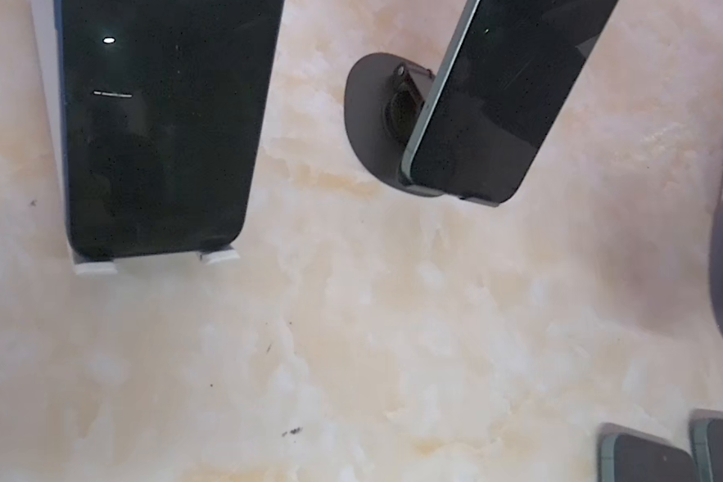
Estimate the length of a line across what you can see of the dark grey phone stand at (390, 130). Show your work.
True size ~ 7.8 cm
Edges: (385, 53), (395, 188)
Size in pixels = sqrt((395 - 385)**2 + (188 - 53)**2) = 135 px
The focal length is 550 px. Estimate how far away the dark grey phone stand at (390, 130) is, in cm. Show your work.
Distance = focal length * true size / size in pixels = 550 * 7.8 / 135 = 31.8 cm
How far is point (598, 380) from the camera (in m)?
0.33
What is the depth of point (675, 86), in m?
0.45
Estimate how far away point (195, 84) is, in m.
0.19
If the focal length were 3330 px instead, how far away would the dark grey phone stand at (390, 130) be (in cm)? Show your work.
Distance = focal length * true size / size in pixels = 3330 * 7.8 / 135 = 192.4 cm
